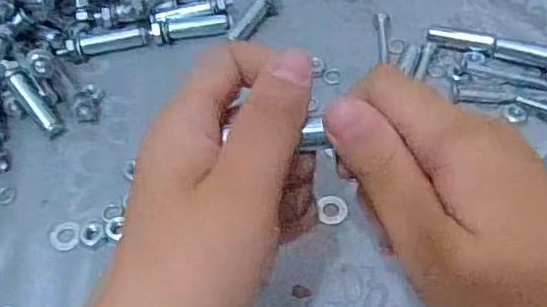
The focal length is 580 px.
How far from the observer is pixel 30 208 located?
306 mm

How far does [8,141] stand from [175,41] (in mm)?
121

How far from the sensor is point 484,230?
16.8 centimetres

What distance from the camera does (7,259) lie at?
288mm

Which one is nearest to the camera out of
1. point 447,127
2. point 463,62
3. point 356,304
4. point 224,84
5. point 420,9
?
point 447,127

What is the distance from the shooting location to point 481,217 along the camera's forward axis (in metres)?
0.169

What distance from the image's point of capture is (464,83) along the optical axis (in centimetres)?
34.7

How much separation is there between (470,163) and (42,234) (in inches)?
8.72

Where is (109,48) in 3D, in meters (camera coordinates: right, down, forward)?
(-0.108, -0.069, 0.379)

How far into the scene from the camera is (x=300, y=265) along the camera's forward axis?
0.918 feet

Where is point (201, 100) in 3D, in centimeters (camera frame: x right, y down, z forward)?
(-2.4, -1.8, 19.2)

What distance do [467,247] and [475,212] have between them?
0.010 meters

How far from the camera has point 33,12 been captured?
37.2cm

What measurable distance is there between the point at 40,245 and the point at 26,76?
10.8cm

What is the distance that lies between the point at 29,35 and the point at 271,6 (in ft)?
0.523

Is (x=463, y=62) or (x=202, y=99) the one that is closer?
(x=202, y=99)

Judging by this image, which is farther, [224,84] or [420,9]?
[420,9]

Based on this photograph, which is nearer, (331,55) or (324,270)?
(324,270)

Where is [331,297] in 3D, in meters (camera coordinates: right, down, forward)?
(0.027, 0.067, 0.270)

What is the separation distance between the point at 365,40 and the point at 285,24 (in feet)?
0.180

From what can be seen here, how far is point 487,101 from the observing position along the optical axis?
1.098ft

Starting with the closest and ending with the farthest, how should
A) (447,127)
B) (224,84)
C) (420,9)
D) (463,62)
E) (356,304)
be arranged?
(447,127) → (224,84) → (356,304) → (463,62) → (420,9)

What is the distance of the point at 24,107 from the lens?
337mm
